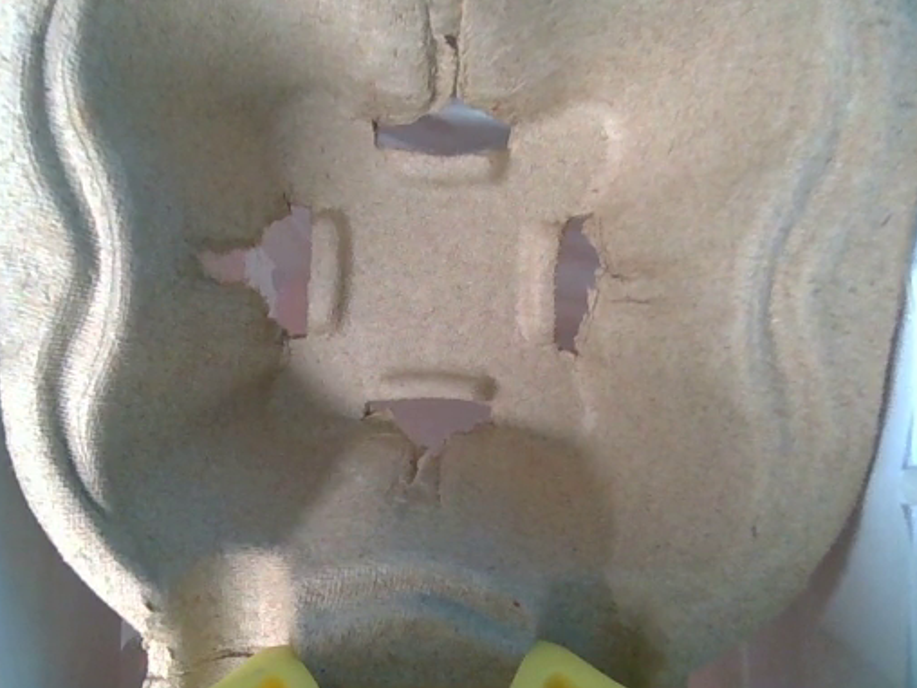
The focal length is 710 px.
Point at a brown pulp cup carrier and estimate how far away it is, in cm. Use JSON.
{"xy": [443, 315], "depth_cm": 11.8}
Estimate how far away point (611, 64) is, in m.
0.092
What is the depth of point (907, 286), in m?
0.077
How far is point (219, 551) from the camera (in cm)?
9.3
